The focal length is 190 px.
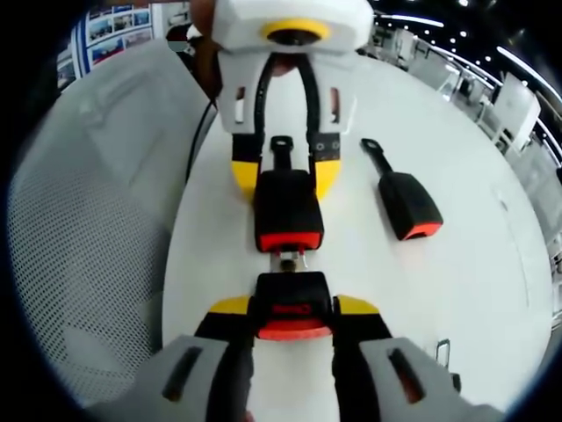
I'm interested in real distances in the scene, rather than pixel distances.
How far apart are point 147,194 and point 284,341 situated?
18.3cm

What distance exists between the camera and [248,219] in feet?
0.533

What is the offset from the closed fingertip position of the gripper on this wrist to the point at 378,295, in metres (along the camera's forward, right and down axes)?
(0.001, 0.069, 0.003)

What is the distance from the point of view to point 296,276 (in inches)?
4.63

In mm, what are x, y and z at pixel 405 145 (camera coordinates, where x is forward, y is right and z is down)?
(245, 193, -113)

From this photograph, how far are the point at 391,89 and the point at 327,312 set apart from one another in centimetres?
68.6

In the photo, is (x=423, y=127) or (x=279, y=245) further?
(x=423, y=127)

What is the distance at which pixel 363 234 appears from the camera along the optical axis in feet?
0.515

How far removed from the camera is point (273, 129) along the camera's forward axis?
242mm

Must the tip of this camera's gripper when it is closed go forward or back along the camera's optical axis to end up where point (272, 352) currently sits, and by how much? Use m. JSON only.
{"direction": "back", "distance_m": 0.022}

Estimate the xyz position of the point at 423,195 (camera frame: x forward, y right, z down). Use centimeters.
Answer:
(14.9, 13.6, -1.9)

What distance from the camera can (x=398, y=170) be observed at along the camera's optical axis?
207 millimetres

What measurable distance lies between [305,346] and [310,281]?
0.050 metres

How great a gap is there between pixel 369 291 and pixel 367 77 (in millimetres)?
715

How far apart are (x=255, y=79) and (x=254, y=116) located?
27 millimetres

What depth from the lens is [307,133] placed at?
0.433 ft

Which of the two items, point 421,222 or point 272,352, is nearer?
point 272,352

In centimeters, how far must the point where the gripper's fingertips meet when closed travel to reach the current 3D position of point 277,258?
3.5

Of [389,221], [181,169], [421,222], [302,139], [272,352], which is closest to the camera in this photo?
[272,352]

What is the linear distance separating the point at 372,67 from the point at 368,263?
1095 millimetres

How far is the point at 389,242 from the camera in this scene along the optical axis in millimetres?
153

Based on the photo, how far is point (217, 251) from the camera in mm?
144

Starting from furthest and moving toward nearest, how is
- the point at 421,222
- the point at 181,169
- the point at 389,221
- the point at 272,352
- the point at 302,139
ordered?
1. the point at 302,139
2. the point at 181,169
3. the point at 389,221
4. the point at 421,222
5. the point at 272,352

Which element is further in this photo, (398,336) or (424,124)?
(424,124)

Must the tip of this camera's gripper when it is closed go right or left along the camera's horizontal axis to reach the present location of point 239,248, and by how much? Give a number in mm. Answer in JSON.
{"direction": "left", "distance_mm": 44}

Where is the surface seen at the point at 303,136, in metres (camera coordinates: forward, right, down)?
(0.234, 0.021, -0.105)

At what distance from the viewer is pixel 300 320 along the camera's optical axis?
0.098 m
